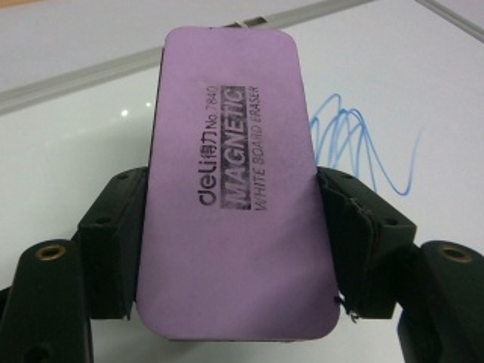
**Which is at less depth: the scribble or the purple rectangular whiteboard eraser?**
purple rectangular whiteboard eraser

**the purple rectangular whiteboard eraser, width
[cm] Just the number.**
4.4

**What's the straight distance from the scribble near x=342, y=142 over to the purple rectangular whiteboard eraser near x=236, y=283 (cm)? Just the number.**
16.0

